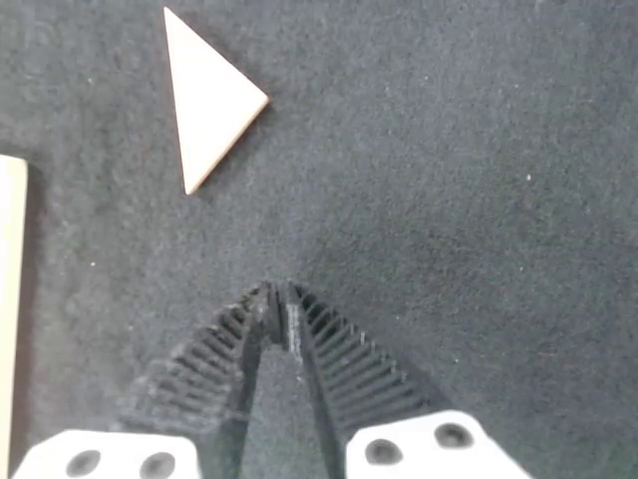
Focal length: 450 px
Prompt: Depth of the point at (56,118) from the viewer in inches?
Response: 5.0 inches

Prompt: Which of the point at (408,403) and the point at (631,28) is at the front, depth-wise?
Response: the point at (408,403)

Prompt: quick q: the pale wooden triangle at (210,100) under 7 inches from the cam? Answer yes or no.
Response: yes

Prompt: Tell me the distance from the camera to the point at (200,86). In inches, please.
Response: 4.8 inches

